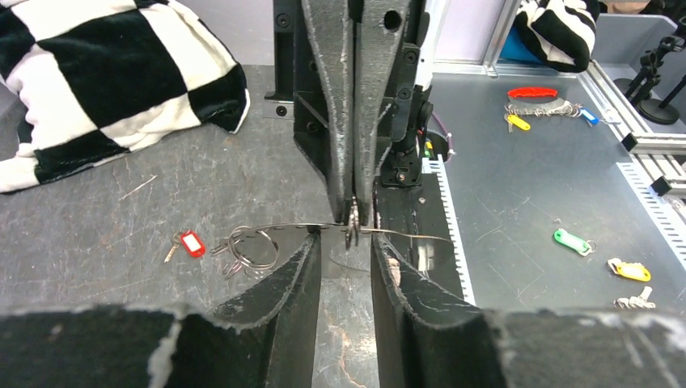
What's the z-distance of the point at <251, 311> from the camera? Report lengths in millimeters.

Around 72 millimeters.

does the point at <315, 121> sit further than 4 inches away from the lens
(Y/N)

Y

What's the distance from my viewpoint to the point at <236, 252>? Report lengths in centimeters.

Maybe 50.9 centimeters.

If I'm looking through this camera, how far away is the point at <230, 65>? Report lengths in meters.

I'd say 0.663 meters.

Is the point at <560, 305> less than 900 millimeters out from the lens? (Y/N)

Y

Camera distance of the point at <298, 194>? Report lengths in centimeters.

It's 58.2 centimeters away.

